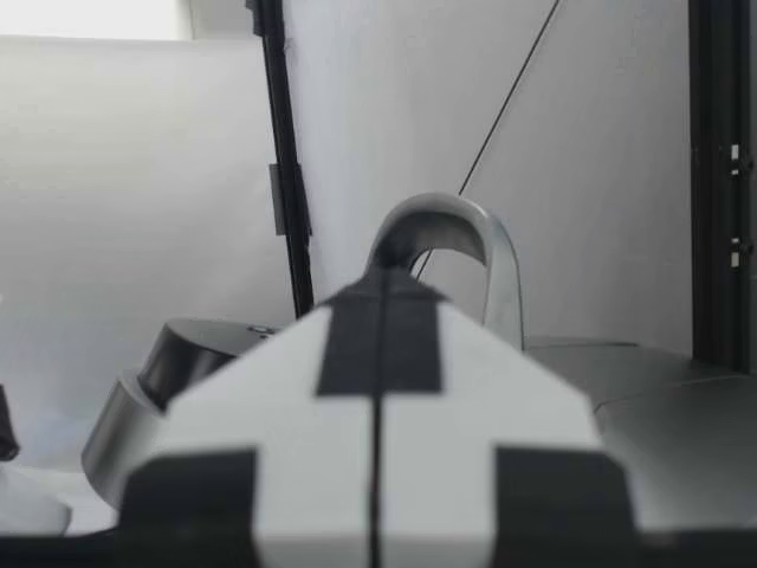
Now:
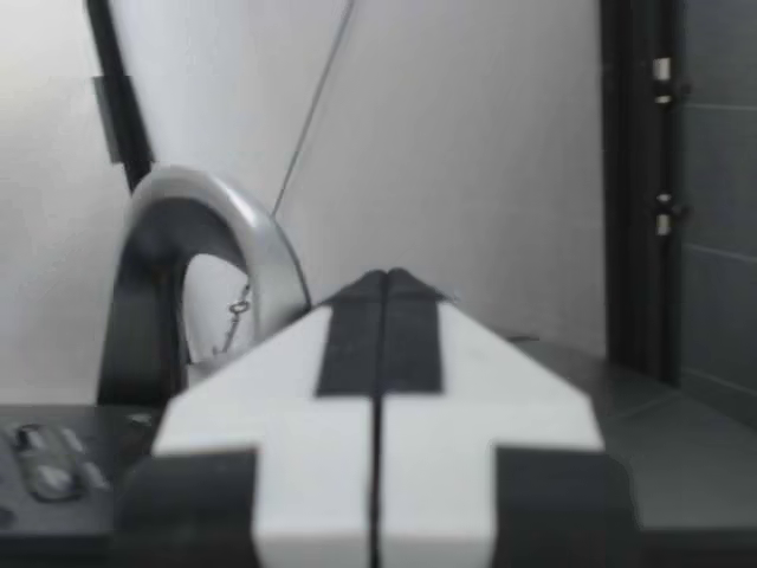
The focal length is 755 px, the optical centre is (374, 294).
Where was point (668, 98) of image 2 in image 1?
[737, 171]
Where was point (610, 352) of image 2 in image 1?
[694, 353]
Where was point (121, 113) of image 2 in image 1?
[289, 194]
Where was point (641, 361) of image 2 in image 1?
[720, 361]
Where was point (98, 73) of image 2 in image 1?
[274, 162]
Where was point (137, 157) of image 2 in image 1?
[299, 232]
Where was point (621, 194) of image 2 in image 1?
[705, 238]
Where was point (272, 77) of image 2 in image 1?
[428, 164]
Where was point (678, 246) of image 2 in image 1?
[747, 276]
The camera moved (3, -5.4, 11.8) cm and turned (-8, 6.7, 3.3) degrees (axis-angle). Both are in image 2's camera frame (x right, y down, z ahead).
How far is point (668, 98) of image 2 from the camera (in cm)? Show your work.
Same point in image 1: (737, 171)
Lens distortion: small
Without the rotation = (737, 171) rotated by (8, -6.7, -3.3) degrees = (633, 50)
Shift in y = 50 − 98 = -48 px
Pixels from centre = 50 − 294 = -244 px
Depth = (focal length × move down − pixels from centre × move ahead) ÷ shift = (755 × (-5.4) − (-244) × 11.8) ÷ (-48) = (-4077 − (-2879.2)) ÷ (-48) = -1197.8 ÷ (-48) = 25.0 cm
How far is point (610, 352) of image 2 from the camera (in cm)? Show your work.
Same point in image 1: (694, 353)
Lens distortion: small
Without the rotation = (694, 353) rotated by (8, -6.7, -3.3) degrees = (594, 232)
Shift in y = 232 − 352 = -120 px
Pixels from centre = 232 − 294 = -62 px
Depth = (focal length × move down − pixels from centre × move ahead) ÷ shift = (755 × (-5.4) − (-62) × 11.8) ÷ (-120) = (-4077 − (-731.6)) ÷ (-120) = -3345.4 ÷ (-120) = 27.9 cm
